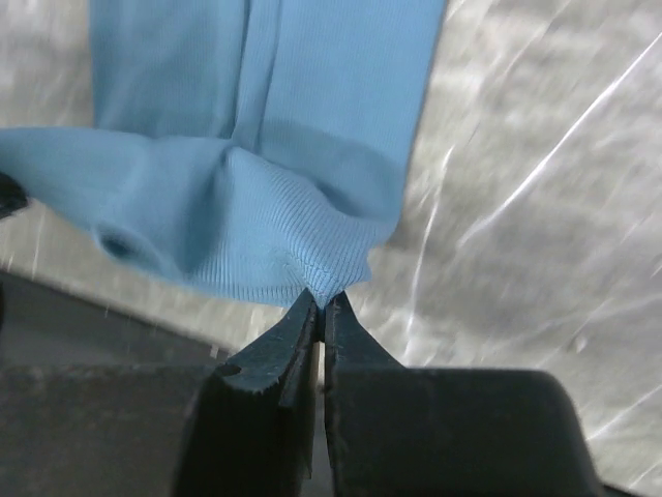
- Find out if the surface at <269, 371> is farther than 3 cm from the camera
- Yes
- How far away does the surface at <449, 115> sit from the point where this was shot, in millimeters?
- Roughly 194 mm.
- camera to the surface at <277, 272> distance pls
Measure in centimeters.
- It's about 14.9 cm away.
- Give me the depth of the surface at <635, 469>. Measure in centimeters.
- I'd estimate 22.4 cm.
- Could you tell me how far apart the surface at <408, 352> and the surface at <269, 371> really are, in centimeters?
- Looks like 16.6 cm.
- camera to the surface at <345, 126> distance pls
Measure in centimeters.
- Its depth is about 19.7 cm.
